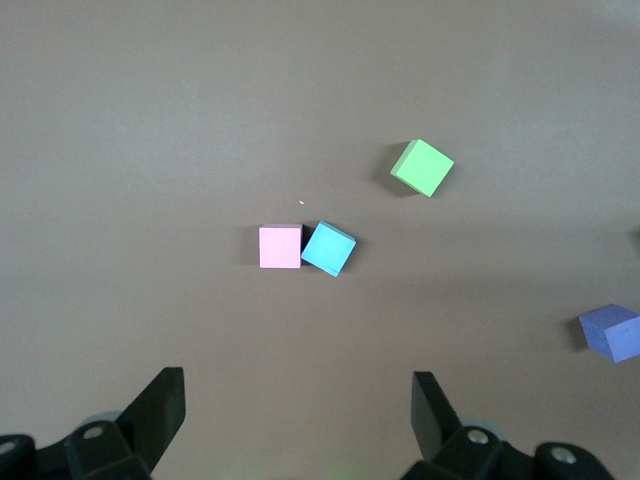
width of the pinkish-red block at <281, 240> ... 6.0 centimetres
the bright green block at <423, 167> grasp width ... 6.7 centimetres
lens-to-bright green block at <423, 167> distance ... 55.0 centimetres
